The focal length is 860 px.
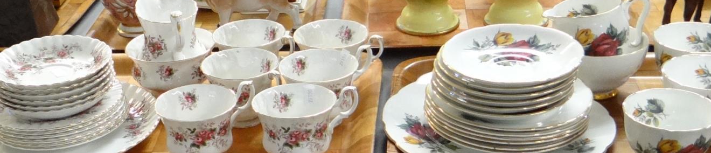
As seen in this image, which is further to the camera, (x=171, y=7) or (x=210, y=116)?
(x=171, y=7)

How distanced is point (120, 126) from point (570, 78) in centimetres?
59

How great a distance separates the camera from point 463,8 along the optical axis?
5.74ft

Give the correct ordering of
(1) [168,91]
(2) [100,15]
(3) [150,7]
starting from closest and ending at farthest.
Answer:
1. (1) [168,91]
2. (3) [150,7]
3. (2) [100,15]

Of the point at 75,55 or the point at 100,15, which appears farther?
the point at 100,15

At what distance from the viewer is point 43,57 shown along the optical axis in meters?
1.23

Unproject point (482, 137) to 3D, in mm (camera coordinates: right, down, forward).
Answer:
(148, 72, 1054)

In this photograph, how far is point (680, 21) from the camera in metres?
1.62

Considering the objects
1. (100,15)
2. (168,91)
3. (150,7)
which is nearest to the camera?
(168,91)

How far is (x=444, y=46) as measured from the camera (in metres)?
1.13

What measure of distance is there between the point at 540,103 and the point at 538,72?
0.08 m

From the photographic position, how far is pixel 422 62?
4.64ft

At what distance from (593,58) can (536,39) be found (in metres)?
0.10

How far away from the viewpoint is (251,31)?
4.54ft

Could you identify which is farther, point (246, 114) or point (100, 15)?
point (100, 15)

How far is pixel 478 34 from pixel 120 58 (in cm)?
63

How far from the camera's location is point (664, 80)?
1.16 meters

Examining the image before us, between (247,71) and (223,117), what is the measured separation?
0.67 feet

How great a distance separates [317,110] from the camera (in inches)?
43.1

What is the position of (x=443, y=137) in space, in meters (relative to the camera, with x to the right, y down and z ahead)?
(0.11, 0.08, 1.10)

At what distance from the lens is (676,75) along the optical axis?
1.20 meters

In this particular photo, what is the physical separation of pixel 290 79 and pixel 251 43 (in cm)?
20

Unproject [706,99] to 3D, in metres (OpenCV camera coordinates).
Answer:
(0.40, 0.03, 1.06)
